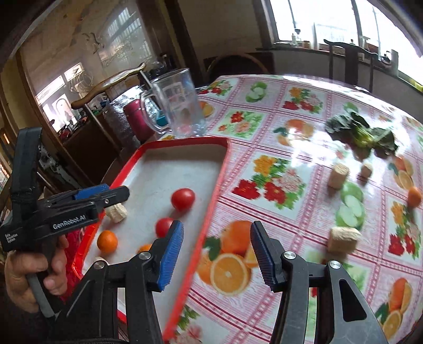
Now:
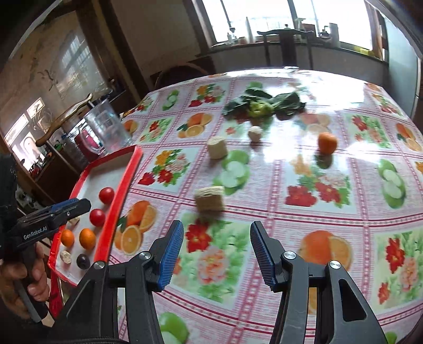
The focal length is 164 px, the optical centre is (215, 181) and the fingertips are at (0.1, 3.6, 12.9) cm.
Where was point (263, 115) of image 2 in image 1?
[366, 147]
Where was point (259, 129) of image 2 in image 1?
[371, 166]
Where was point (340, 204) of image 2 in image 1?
[414, 257]
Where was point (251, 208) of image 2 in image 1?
[367, 253]
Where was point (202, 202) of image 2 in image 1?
[338, 244]
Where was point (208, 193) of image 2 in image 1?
[348, 236]
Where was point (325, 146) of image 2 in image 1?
[413, 199]
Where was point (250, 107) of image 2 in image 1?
[357, 135]
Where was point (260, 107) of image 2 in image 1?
[369, 139]
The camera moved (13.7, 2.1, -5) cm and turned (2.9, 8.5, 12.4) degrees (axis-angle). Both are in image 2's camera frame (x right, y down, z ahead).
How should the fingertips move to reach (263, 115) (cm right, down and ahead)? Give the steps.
Same point in image 1: (366, 147)
Lens distortion: too large to triangulate
Depth ≈ 29.5 cm
Right of the camera ≈ 9.5 cm
Down from the camera ≈ -13.0 cm
From the fingertips = (right, down, depth) - fingertips = (9.5, -13.0, 29.5) - (0.1, 3.6, 12.9) = (9.4, -16.6, 16.6) cm
Between the fingers? no
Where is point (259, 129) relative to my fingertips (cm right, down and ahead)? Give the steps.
Same point in image 1: (371, 166)
Lens distortion: too large to triangulate
Depth ≈ 25.0 cm
Right of the camera ≈ 7.3 cm
Down from the camera ≈ -8.4 cm
From the fingertips = (right, down, depth) - fingertips = (7.3, -8.4, 25.0) - (0.1, 3.6, 12.9) = (7.2, -12.0, 12.1) cm
Between the fingers? no
